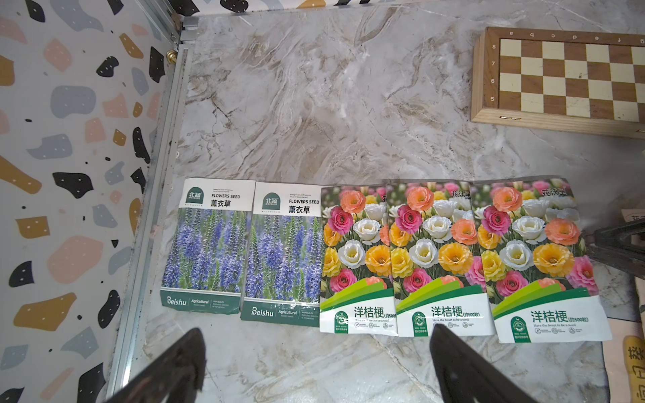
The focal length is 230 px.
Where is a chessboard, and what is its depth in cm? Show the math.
Location: (556, 80)
Edge pixels: (557, 129), (562, 31)
Apparent size = √((562 - 557)² + (129 - 31)²) = 98 px
Physical size ≈ 13.1 cm
Depth = focal length · physical size / apparent size = 230 · 13.1 / 98 = 30.7 cm
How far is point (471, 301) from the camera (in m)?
0.265
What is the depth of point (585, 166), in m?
0.290
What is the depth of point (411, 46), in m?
0.356
